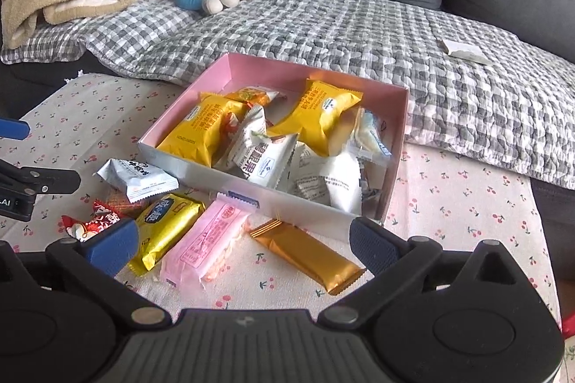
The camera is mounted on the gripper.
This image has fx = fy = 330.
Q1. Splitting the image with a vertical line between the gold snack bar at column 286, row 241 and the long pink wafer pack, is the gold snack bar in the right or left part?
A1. Right

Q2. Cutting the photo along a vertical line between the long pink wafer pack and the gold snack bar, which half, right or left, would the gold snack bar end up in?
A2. Right

